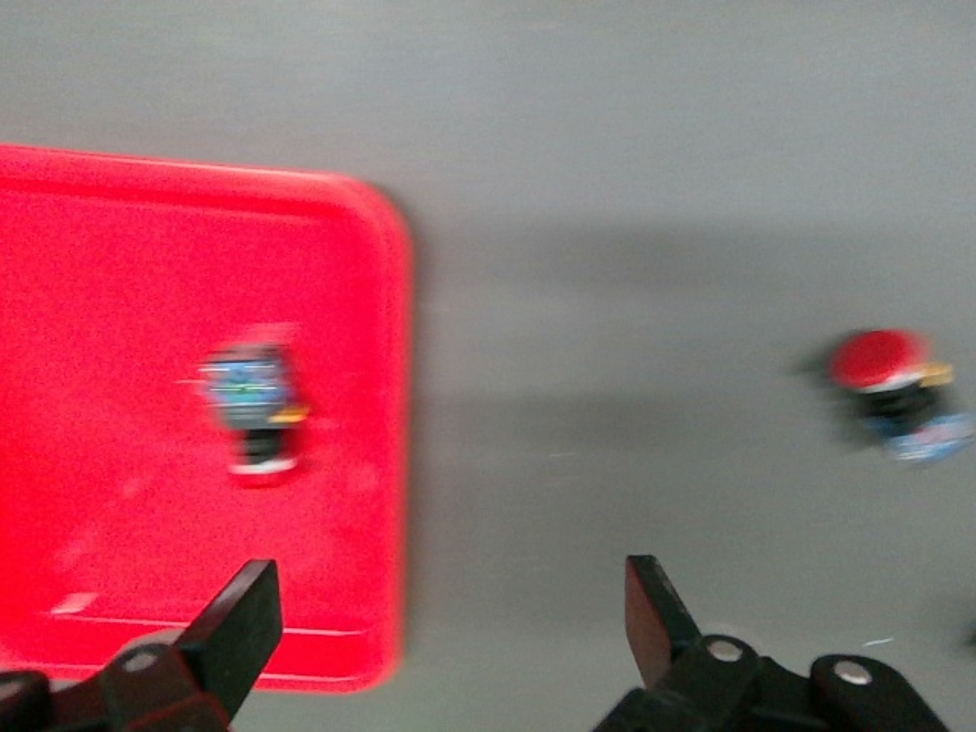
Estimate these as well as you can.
the red tray seen at (92, 305) side relative to gripper (left/right): Left
TCP to the red tray seen at (92, 305) along tool axis: 156 millimeters
